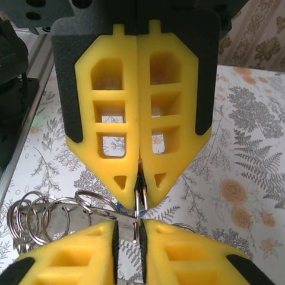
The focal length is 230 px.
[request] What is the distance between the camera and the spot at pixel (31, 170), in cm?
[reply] Around 31.9 cm.
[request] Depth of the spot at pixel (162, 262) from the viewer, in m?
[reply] 0.061 m from the camera.
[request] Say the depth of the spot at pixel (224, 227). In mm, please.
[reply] The camera is 316 mm from the spot at pixel (224, 227).
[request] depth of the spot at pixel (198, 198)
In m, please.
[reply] It's roughly 0.337 m from the lens.
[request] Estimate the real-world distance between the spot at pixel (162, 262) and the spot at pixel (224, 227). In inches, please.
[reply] About 11.3 in, straight-line.
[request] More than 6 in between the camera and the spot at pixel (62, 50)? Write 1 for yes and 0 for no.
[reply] 0
